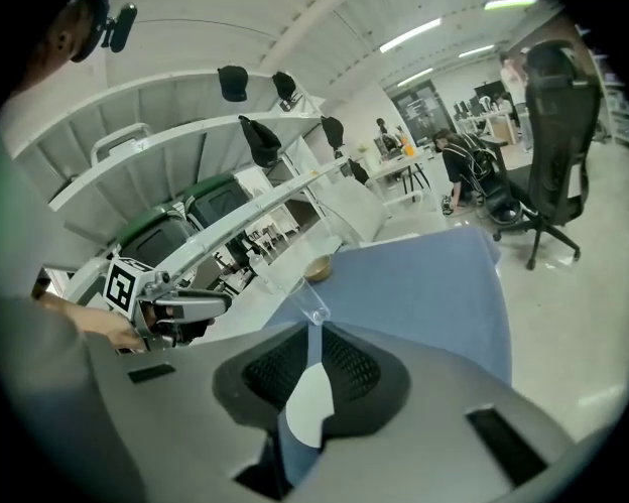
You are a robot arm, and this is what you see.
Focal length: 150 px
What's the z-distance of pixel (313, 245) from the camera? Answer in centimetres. Its depth is about 101.1 cm.
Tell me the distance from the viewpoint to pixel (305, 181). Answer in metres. Roughly 0.769 m from the viewpoint.
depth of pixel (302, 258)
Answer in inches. 35.6 in from the camera.
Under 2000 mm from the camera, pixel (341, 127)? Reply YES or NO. YES
